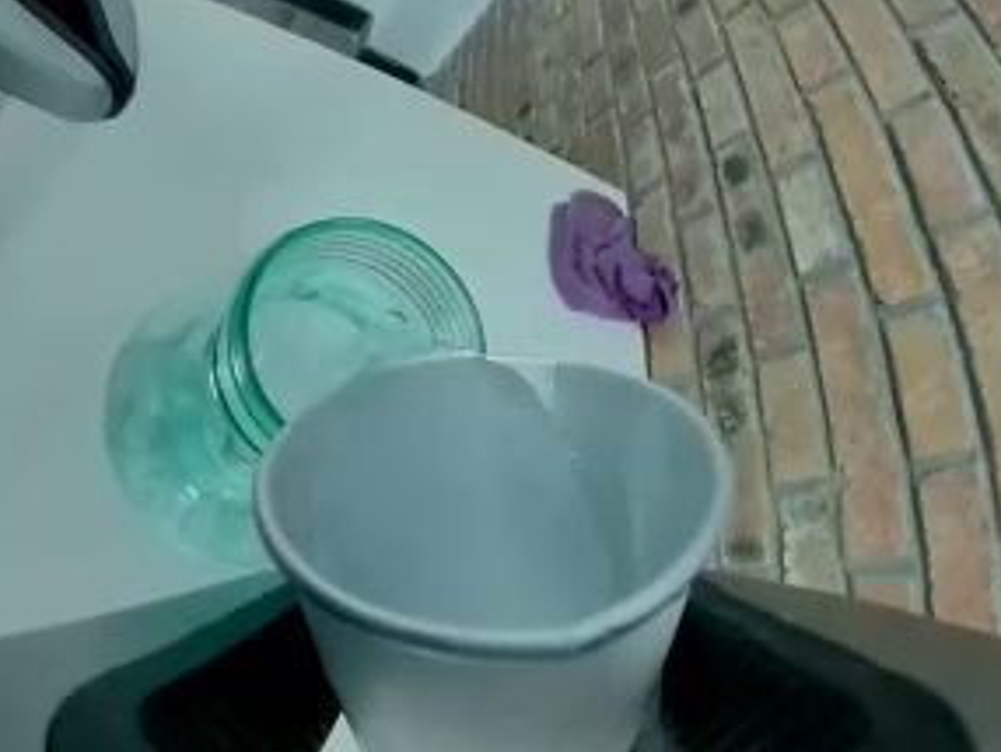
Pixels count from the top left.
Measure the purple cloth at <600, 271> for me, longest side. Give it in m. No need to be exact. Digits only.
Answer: 0.16
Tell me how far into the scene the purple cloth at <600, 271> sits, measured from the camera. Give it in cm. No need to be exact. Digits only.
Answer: 51
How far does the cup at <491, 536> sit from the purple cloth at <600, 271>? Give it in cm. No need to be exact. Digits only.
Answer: 44
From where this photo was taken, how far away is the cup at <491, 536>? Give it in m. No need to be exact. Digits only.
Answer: 0.10
